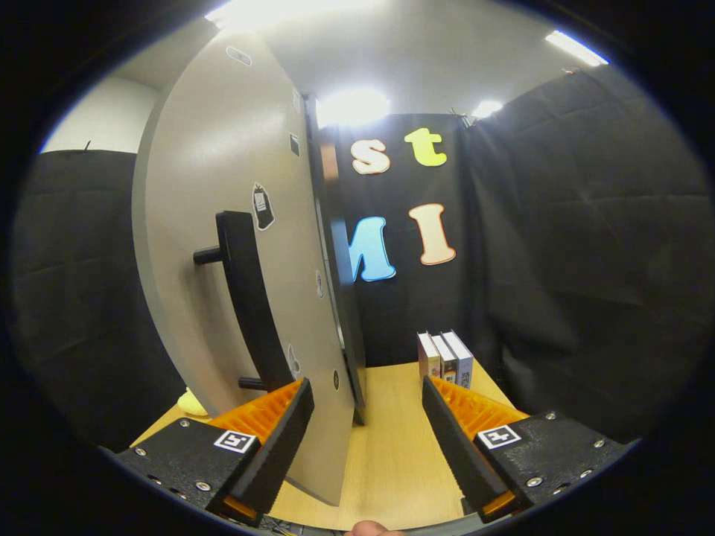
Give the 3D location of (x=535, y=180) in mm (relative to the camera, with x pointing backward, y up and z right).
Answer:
(-669, 383, 649)

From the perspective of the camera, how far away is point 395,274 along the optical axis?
0.999m

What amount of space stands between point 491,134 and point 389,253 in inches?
31.30

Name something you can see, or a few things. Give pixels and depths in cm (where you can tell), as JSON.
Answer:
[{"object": "small boxes", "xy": [445, 357], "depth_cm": 46.2}, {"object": "cabinet door", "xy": [210, 238]}, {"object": "tabletop", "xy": [392, 439], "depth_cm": 47.0}]

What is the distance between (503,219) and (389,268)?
21.07 inches

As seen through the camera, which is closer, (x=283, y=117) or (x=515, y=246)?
(x=283, y=117)

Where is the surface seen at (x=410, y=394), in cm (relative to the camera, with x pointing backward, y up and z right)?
(-65.4, -45.4, 16.0)

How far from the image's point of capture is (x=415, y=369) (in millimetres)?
798

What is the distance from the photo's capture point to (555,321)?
638 millimetres

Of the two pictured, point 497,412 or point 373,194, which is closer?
point 497,412

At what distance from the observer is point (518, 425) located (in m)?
0.061

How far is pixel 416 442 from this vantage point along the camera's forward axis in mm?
441

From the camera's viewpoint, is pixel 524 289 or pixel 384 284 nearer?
pixel 524 289

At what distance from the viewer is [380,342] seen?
3.294 feet

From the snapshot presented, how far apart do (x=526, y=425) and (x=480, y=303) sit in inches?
40.14

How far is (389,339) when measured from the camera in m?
1.000

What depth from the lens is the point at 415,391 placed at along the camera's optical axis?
0.663 metres

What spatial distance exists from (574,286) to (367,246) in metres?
0.826
